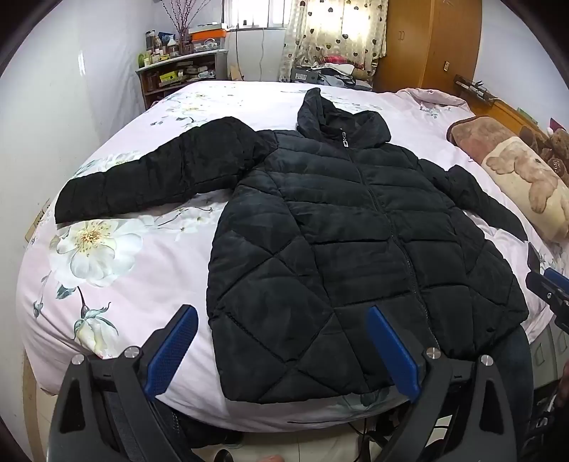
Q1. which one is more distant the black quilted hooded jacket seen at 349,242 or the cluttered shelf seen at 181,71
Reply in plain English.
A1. From the camera's viewpoint, the farther of the black quilted hooded jacket seen at 349,242 and the cluttered shelf seen at 181,71 is the cluttered shelf.

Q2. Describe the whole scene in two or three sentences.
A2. A black quilted jacket is spread out on a bed with pale pink floral bedding, with its sleeves reaching out to either side. Black gripper parts with blue pads show at the lower edge and right side of the view. Behind the bed are a cluttered shelf, a patterned curtain and a wooden cabinet, with plush bears at the right.

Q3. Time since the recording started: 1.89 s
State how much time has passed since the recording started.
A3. 1.89 seconds

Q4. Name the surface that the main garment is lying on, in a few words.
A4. A bed with floral bedding

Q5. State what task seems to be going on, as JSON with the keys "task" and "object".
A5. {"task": "handling a garment laid flat, possibly to fold it", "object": "black quilted jacket"}

